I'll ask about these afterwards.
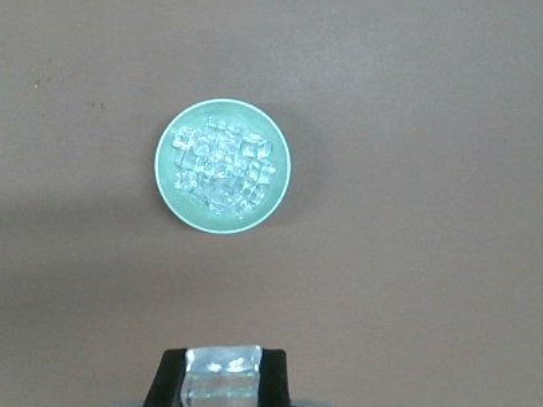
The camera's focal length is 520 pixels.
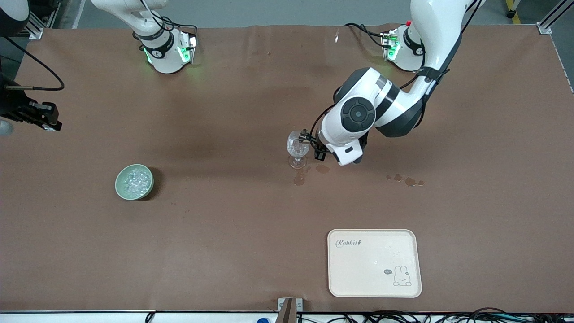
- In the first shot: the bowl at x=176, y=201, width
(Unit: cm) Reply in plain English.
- 13.8 cm wide.
